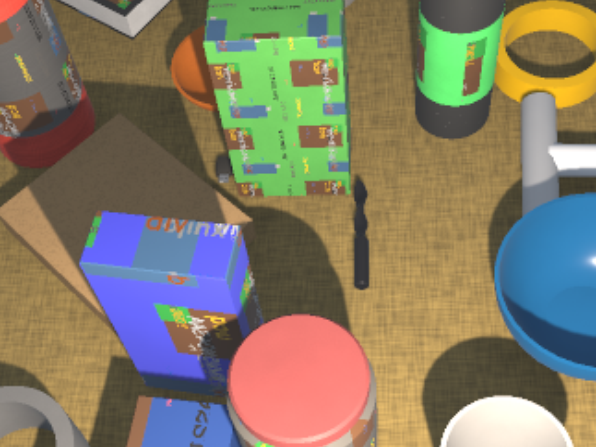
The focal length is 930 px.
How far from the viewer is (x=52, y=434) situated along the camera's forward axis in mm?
655

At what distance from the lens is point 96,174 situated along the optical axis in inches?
29.54

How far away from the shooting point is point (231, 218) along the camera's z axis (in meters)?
0.715

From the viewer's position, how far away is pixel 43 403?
2.025ft

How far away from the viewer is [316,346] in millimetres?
511

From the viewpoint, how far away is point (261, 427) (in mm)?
486

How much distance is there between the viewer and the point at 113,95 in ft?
2.729

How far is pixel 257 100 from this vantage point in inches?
26.07

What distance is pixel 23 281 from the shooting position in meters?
0.731
